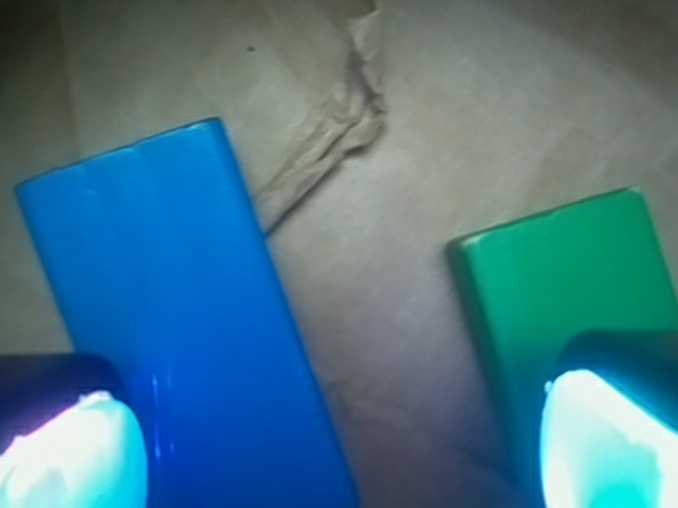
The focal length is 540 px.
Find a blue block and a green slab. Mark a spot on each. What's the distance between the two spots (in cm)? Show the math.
Blue block: at (145, 228), depth ≈ 7.5 cm
Green slab: at (549, 276), depth ≈ 8.0 cm
Offset in the image plane ≈ 6.0 cm
Depth offset = 8.0 - 7.5 = 0.5 cm
Distance = √(offset in the image plane² + depth offset²) = √(6.0² + 0.5²) = 6.0 cm
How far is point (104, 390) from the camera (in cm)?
6.8
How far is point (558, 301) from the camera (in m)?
0.079
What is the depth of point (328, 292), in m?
0.091
